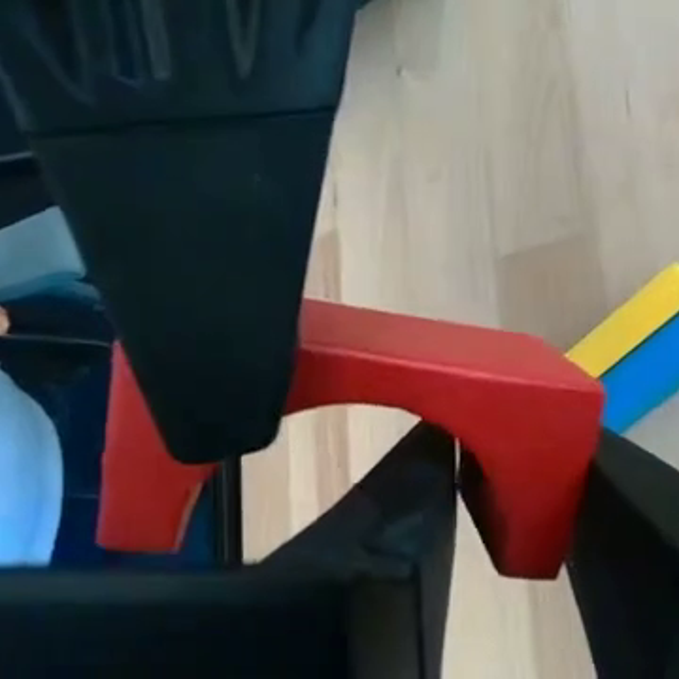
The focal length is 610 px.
Does the end effector need a leftward or rightward shift to align with the yellow bar?
A: left B: right
Answer:
B: right
What forward distance along the gripper's axis separates the fingertips from the yellow bar?
A: 4 in B: 7 in C: 29 in D: 15 in
Answer:
A: 4 in
